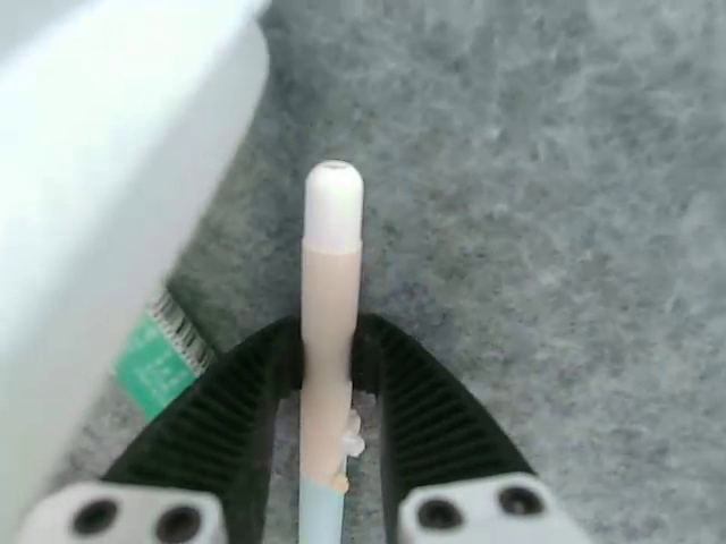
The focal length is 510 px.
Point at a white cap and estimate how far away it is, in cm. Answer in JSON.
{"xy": [335, 243], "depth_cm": 10.1}
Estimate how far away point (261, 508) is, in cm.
9.3
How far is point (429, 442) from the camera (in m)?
0.088
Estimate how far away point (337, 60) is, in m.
0.095
